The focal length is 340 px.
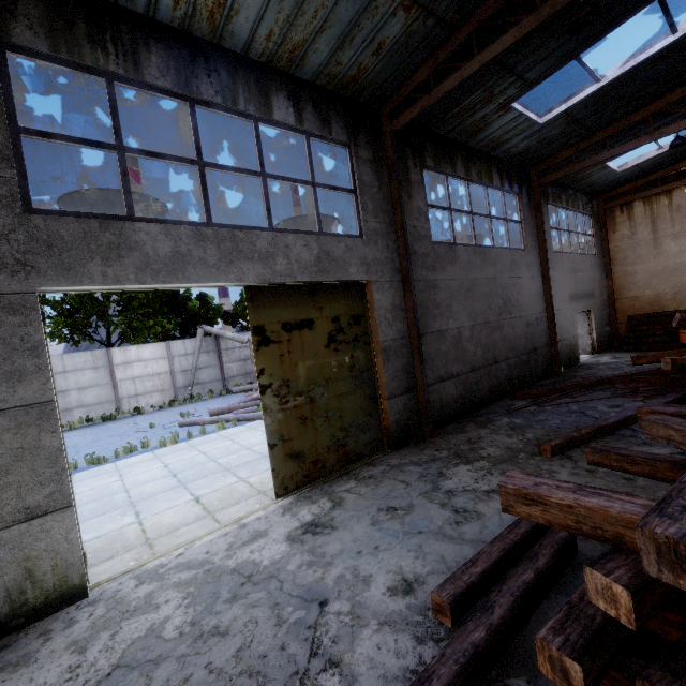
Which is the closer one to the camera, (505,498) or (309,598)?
(505,498)

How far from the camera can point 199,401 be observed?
2006 cm

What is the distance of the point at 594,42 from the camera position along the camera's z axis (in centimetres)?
735

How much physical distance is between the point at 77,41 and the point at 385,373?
23.7 feet

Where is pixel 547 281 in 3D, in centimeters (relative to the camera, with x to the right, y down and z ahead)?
(778, -235, 1307)

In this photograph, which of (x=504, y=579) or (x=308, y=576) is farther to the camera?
(x=308, y=576)

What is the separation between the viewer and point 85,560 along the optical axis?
448cm

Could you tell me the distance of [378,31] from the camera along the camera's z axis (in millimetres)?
6117

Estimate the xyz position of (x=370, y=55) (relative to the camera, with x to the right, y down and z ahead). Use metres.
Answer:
(0.52, -5.51, 6.57)

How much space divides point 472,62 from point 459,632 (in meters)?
8.43

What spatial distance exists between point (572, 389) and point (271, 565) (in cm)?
1020

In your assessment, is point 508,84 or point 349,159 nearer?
point 349,159

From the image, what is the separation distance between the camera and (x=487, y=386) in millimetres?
10320

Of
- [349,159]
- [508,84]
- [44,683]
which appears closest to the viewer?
[44,683]

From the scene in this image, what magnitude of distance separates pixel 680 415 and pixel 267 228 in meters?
6.09

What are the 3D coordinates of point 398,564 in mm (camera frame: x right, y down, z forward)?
(664, 2662, 4125)

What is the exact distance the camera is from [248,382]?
22172mm

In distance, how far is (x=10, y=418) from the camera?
3965mm

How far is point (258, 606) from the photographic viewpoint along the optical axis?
3779 mm

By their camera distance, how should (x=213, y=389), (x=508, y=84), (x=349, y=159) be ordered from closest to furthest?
(x=349, y=159) → (x=508, y=84) → (x=213, y=389)

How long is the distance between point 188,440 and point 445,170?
11.7 metres

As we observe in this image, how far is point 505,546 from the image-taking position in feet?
12.6

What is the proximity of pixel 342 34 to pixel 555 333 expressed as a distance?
11872 mm
